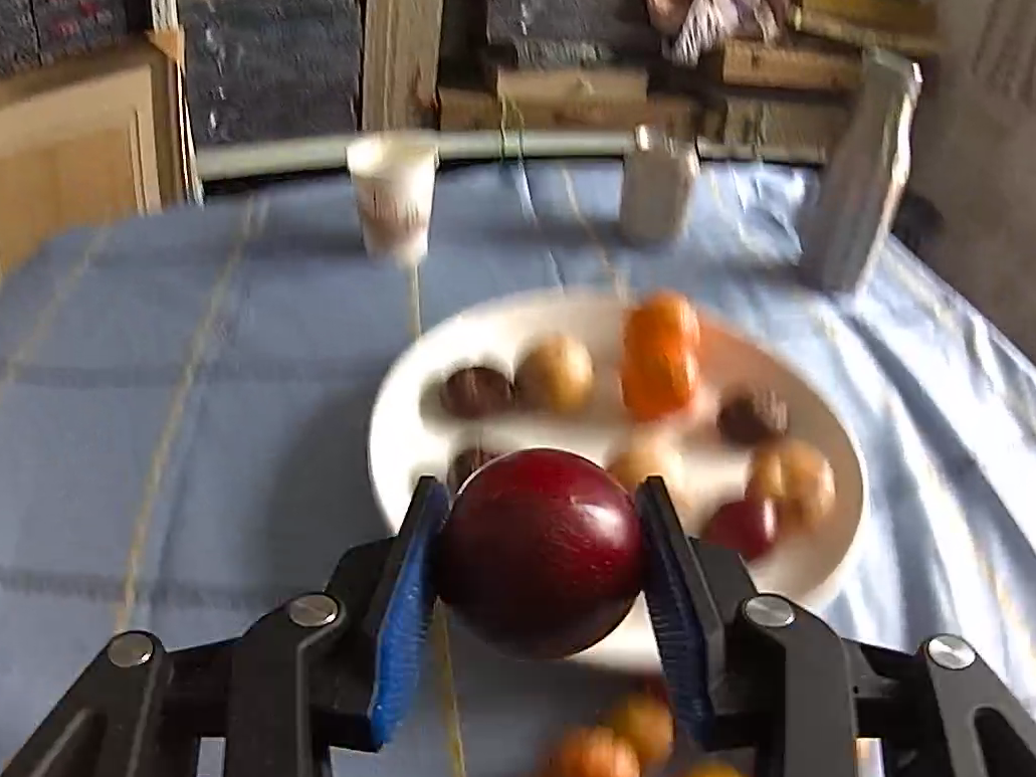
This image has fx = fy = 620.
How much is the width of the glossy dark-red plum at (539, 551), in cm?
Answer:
3.8
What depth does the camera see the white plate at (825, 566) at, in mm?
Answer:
248
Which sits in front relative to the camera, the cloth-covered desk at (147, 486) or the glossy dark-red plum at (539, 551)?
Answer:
glossy dark-red plum
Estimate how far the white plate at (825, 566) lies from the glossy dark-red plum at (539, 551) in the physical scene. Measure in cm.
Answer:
20.9
